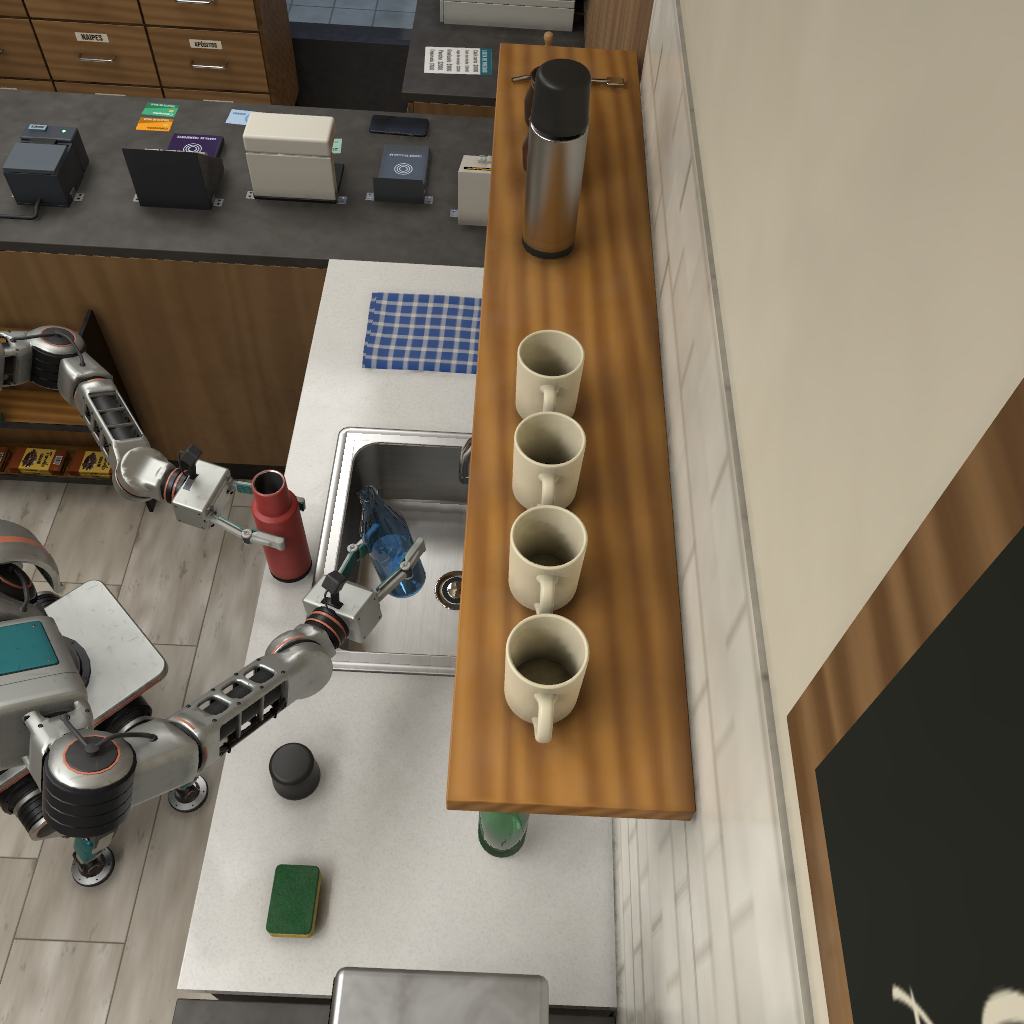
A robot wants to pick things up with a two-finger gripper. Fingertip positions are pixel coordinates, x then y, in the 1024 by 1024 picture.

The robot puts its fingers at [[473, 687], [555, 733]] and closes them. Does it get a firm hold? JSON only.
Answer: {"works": false, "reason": "off_balance"}

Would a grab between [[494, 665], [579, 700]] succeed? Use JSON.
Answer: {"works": true}

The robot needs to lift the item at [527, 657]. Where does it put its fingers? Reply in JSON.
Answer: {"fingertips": [[498, 653], [579, 698]]}

